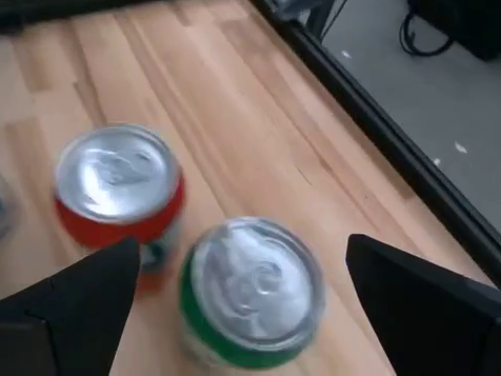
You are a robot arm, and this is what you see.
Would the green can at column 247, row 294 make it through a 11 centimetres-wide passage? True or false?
true
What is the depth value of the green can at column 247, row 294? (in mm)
134 millimetres
